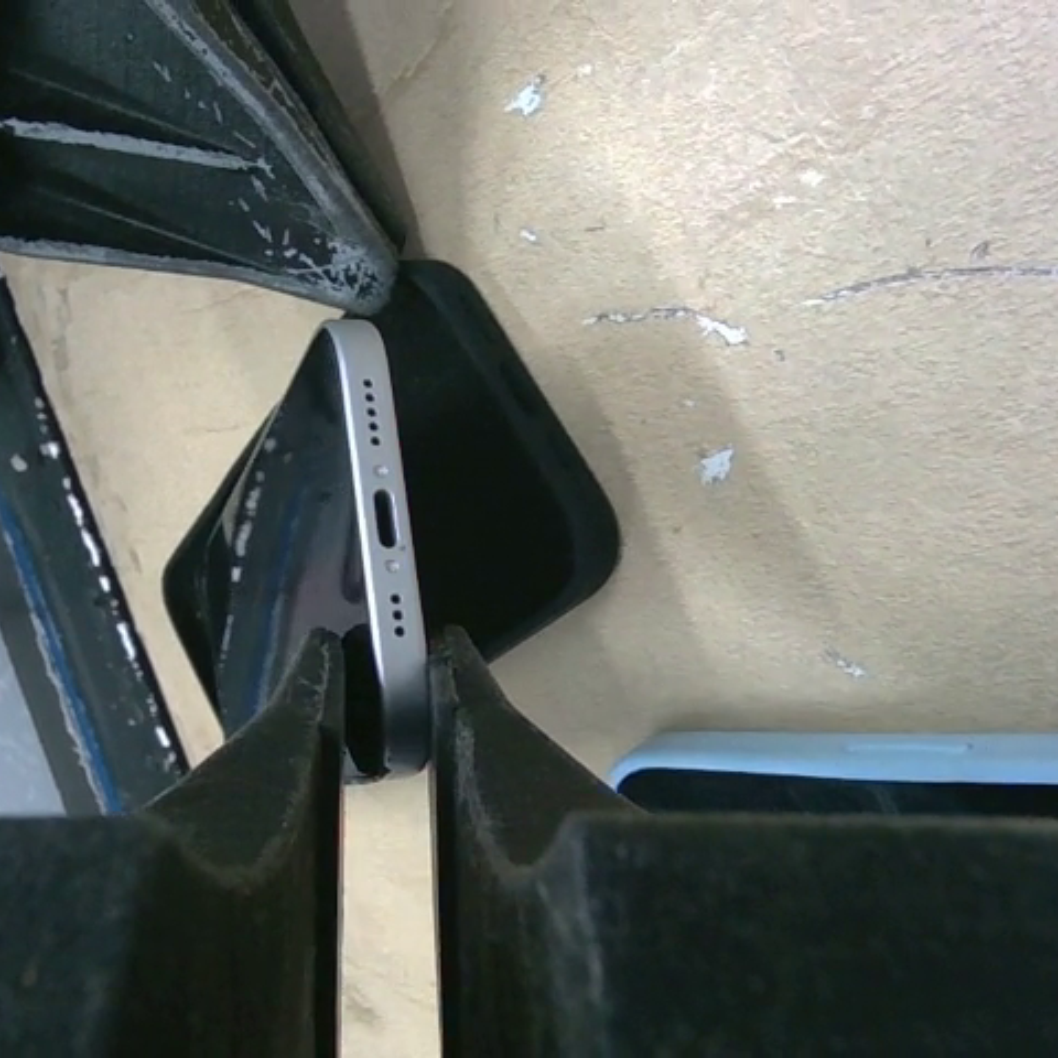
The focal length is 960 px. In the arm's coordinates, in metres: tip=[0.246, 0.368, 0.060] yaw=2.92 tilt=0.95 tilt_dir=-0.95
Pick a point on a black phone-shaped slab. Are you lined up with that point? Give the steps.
Black phone-shaped slab: at (510, 486)
Spot straight below the gripper: (547, 582)
Offset right in the picture ≈ -0.011 m
Offset up in the picture ≈ 0.016 m
Picture right, in the arm's axes = (cos(yaw), sin(yaw)) = (cos(2.92), sin(2.92)) = (-0.976, 0.220)
Picture up, in the arm's axes = (-sin(yaw), cos(yaw)) = (-0.220, -0.976)
Move = offset right × picture right + offset up × picture up = -0.011 × (-0.976, 0.220) + 0.016 × (-0.220, -0.976) = (0.007, -0.018) m
Target = tip + move = (0.246, 0.368) + (0.007, -0.018) = (0.253, 0.350) m
Length of the move = √(0.007² + (-0.018)²) = 0.019 m
Lined up (within 0.02 m)? 0.019 < 0.02, so yes
